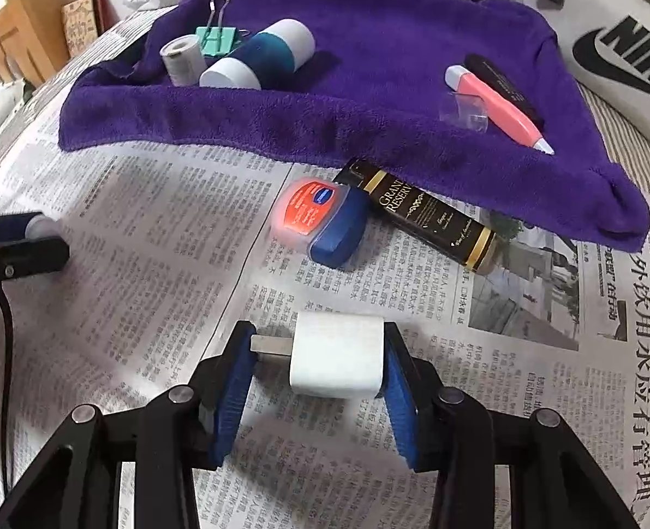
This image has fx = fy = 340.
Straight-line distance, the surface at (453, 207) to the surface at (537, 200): 4cm.
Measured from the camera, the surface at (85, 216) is 16cm away.
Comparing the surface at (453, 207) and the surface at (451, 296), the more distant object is the surface at (453, 207).
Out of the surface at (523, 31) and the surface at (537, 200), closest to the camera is the surface at (537, 200).
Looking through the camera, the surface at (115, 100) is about 16cm away.
